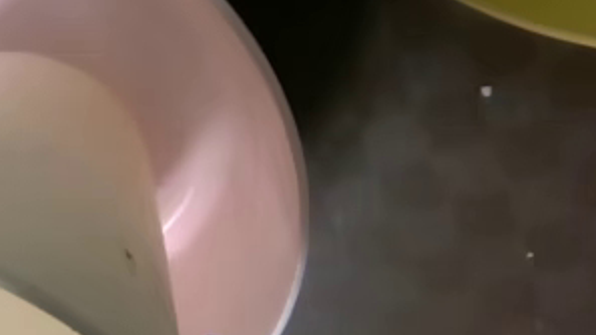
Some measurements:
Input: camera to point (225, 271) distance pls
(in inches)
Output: 5.3 in
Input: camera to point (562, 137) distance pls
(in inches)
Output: 5.9 in
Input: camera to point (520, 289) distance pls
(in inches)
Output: 6.6 in
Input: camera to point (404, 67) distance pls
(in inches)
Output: 5.6 in
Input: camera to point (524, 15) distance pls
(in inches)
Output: 4.6 in
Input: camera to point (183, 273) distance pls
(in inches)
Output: 5.7 in
